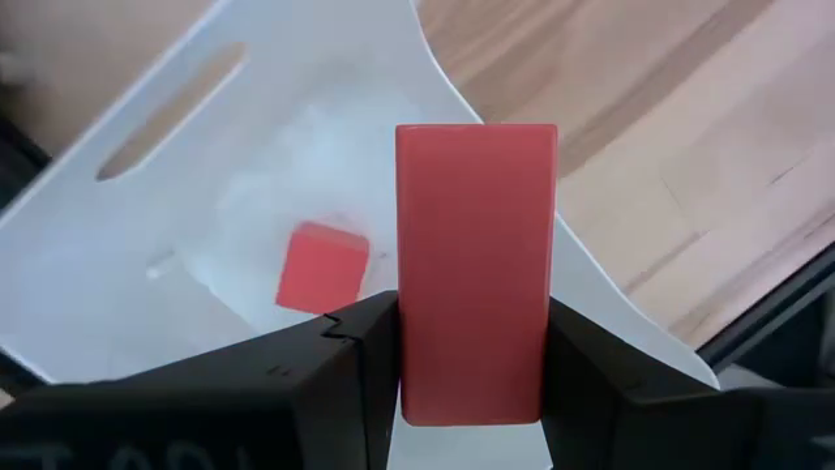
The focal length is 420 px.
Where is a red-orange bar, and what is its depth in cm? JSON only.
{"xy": [476, 235], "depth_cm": 8.2}
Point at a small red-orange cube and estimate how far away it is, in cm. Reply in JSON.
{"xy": [321, 266], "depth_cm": 16.3}
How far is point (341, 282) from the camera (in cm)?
16.8
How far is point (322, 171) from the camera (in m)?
0.189
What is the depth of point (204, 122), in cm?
17.7
